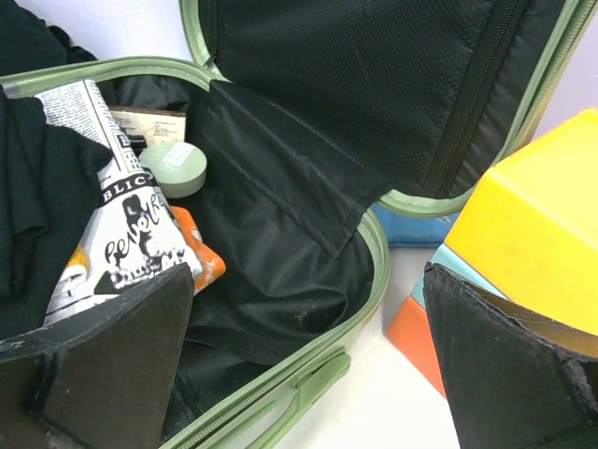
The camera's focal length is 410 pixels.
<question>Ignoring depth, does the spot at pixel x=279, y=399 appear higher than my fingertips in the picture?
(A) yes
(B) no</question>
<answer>(B) no</answer>
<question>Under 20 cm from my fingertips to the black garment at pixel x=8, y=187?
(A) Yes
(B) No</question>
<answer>(B) No</answer>
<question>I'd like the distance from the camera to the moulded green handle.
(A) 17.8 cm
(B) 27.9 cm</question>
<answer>(B) 27.9 cm</answer>
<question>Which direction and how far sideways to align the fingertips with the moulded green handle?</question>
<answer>right 0.6 cm</answer>
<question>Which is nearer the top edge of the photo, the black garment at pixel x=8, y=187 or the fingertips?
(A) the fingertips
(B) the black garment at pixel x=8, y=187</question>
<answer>(B) the black garment at pixel x=8, y=187</answer>
